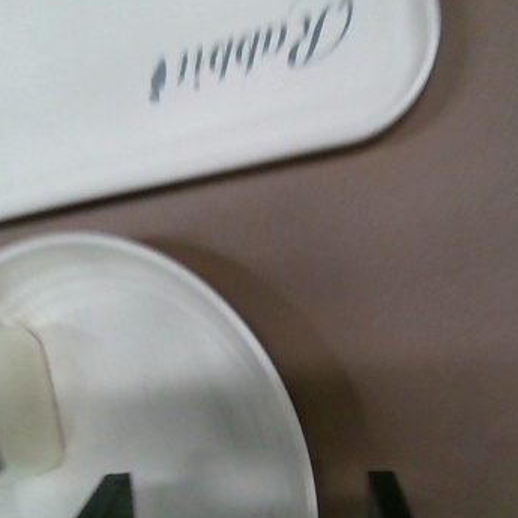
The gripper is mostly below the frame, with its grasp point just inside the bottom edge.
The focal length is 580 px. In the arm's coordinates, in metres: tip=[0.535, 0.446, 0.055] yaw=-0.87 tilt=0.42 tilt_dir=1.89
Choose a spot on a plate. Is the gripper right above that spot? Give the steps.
Plate: pixel (171, 398)
Where the gripper would land: (305, 456)
Error right in the image ≈ -0.056 m
Error up in the image ≈ 0.017 m
Image right, in the arm's axes = (cos(yaw), sin(yaw)) = (cos(-0.87), sin(-0.87)) = (0.645, -0.764)
Image up, in the arm's axes = (-sin(yaw), cos(yaw)) = (0.764, 0.645)
Move = error right * image right + error up * image up = -0.056 * (0.645, -0.764) + 0.017 * (0.764, 0.645) = (-0.023, 0.054) m
Goal = tip + move = (0.535, 0.446) + (-0.023, 0.054) = (0.512, 0.500) m
Length of the move = sqrt((-0.023)^2 + 0.054^2) = 0.059 m
Lined up (within 0.02 m)? 0.059 >= 0.02, so no
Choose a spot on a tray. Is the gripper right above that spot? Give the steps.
Tray: pixel (15, 68)
Where the gripper would land: (305, 456)
Error right in the image ≈ -0.134 m
Error up in the image ≈ 0.162 m
Image right, in the arm's axes = (cos(yaw), sin(yaw)) = (cos(-0.87), sin(-0.87)) = (0.645, -0.764)
Image up, in the arm's axes = (-sin(yaw), cos(yaw)) = (0.764, 0.645)
Move = error right * image right + error up * image up = -0.134 * (0.645, -0.764) + 0.162 * (0.764, 0.645) = (0.037, 0.207) m
Goal = tip + move = (0.535, 0.446) + (0.037, 0.207) = (0.572, 0.653) m
Length of the move = sqrt(0.037^2 + 0.207^2) = 0.210 m
Lined up (within 0.02 m)? 0.210 >= 0.02, so no
